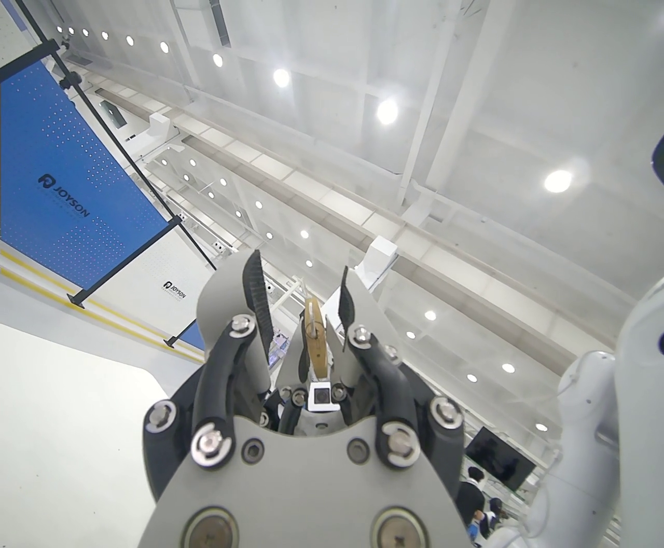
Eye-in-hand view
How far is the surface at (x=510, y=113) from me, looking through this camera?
145.0in.
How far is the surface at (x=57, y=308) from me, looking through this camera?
66.7in.
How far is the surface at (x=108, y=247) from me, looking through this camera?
80.3in.
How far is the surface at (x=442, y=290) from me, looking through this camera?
266.8in.
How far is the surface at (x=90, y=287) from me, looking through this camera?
82.2in.
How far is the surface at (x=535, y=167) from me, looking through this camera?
158.3in.
